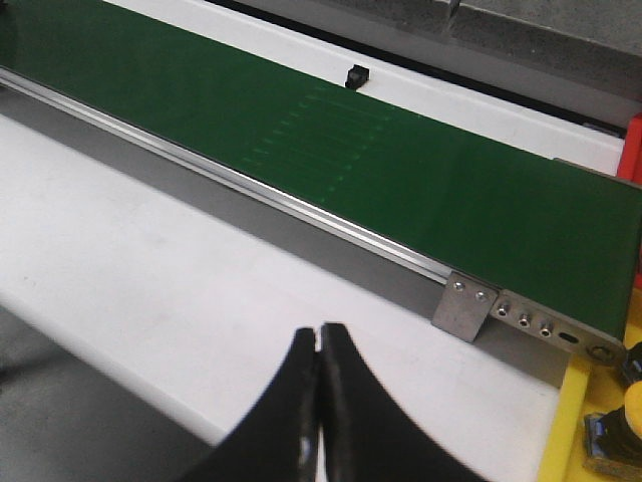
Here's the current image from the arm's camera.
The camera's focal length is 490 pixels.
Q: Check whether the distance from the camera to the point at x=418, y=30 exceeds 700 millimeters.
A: No
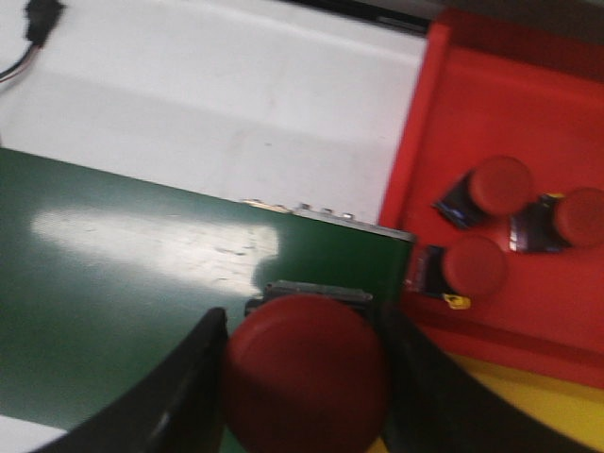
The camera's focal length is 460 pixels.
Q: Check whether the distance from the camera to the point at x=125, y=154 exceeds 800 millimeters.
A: No
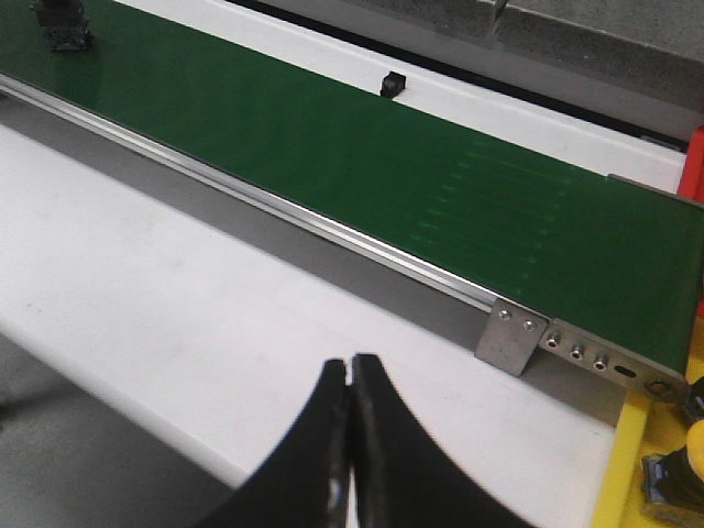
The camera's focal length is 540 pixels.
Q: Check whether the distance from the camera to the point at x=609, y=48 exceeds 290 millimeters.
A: Yes
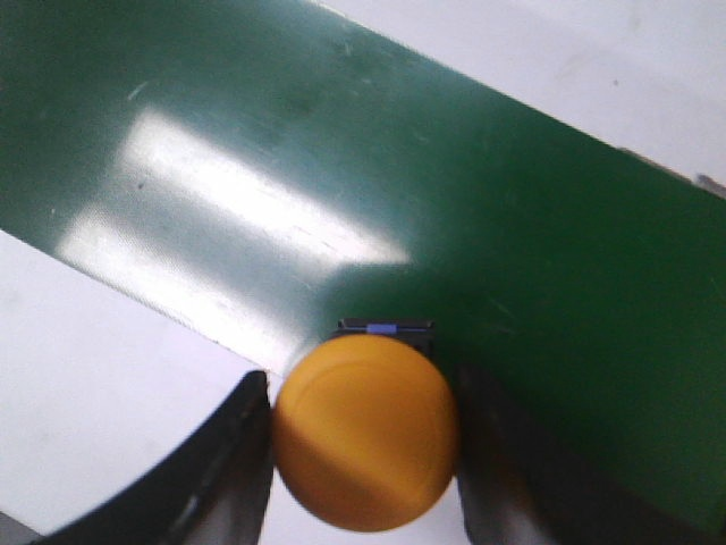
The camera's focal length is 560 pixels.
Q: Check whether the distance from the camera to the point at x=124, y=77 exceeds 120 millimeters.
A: Yes
